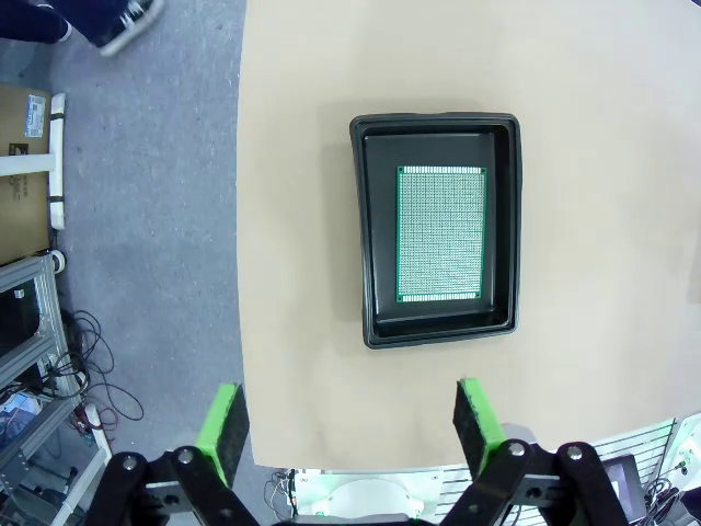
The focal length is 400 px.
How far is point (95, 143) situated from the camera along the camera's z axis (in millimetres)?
1105

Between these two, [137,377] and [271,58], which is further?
[137,377]

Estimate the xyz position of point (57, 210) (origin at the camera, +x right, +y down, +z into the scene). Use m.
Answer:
(-1.049, -0.202, 1.120)

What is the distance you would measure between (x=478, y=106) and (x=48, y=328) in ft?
4.79

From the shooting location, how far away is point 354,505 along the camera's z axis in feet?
1.74

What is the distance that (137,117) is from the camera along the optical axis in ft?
3.60

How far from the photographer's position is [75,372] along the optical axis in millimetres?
1193

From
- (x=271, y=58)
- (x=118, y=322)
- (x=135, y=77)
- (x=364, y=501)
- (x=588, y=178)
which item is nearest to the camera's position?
(x=271, y=58)

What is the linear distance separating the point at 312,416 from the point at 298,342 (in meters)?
0.09

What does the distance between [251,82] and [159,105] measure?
3.363 ft

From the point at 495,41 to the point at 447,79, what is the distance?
0.208 ft

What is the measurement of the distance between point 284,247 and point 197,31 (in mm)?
1108

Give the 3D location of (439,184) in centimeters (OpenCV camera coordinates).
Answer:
(7.5, -7.1, 32.5)

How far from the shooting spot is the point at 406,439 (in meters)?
0.39

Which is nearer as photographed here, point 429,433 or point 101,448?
point 429,433

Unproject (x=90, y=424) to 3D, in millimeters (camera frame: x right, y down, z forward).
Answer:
(-1131, 680, 1345)

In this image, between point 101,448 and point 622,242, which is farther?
point 101,448

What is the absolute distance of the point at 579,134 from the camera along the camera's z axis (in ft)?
1.05

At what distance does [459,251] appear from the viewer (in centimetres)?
34.2

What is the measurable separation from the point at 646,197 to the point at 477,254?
0.22 meters

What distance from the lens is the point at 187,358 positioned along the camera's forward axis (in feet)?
4.32

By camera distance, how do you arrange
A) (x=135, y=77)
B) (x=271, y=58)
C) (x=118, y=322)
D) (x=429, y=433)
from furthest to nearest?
(x=118, y=322), (x=135, y=77), (x=429, y=433), (x=271, y=58)

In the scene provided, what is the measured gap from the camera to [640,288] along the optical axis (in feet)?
1.19
